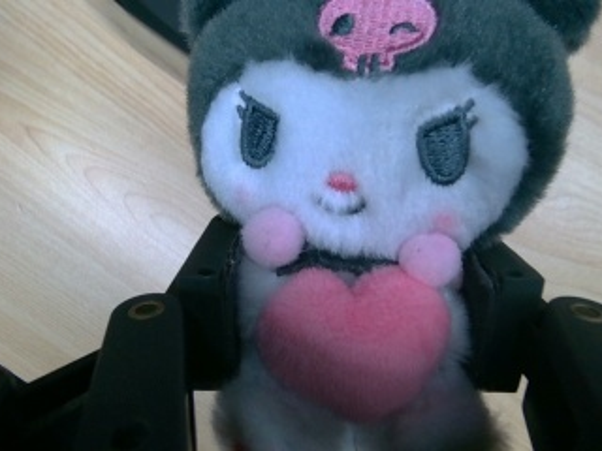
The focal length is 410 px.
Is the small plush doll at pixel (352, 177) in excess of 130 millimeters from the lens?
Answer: no
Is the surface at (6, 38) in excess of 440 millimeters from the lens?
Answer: no
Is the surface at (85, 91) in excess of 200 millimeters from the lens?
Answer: yes
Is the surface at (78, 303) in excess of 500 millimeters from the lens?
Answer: no
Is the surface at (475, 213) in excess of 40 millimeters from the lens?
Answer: yes
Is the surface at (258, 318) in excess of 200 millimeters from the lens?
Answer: no
